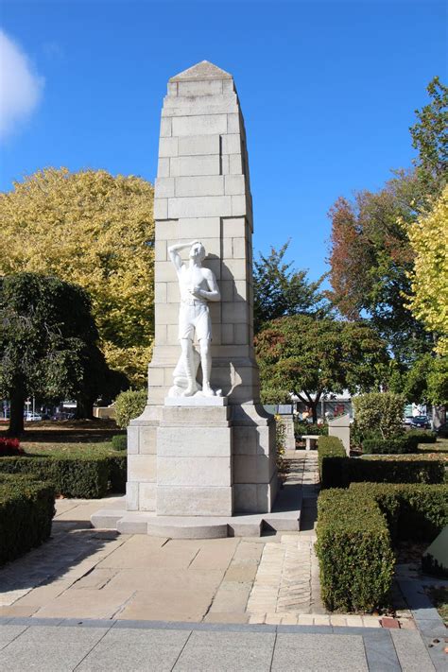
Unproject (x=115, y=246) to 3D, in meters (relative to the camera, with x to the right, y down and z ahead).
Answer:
(-5.37, -4.45, 32.09)

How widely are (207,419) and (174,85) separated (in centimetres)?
581

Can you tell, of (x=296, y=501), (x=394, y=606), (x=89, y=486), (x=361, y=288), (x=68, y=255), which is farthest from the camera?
(x=361, y=288)

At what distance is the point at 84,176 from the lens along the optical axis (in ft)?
117

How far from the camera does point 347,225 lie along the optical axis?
132ft

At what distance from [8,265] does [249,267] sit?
21.8m

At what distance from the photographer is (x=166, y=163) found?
1108 cm

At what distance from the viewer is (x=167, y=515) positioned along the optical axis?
9.73 m

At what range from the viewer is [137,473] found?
10.2 m

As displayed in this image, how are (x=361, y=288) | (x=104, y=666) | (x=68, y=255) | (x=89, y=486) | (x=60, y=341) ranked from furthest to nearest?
(x=361, y=288)
(x=68, y=255)
(x=60, y=341)
(x=89, y=486)
(x=104, y=666)

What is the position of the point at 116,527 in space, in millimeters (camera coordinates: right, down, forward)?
(-1590, 2844, 9594)

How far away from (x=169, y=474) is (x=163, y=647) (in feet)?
15.2

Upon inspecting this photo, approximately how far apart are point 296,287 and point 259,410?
101 feet

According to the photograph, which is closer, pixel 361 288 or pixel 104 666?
pixel 104 666

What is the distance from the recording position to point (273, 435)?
37.4 ft

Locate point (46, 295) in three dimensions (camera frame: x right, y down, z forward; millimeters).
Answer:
(-7240, -1660, 26438)

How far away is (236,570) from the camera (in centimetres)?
753

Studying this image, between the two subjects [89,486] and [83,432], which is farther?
[83,432]

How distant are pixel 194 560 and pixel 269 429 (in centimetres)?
306

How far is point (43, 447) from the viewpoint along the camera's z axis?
2289cm

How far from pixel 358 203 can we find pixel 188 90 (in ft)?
104

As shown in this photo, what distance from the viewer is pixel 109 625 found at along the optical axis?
5.67 meters

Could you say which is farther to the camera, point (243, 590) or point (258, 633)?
point (243, 590)
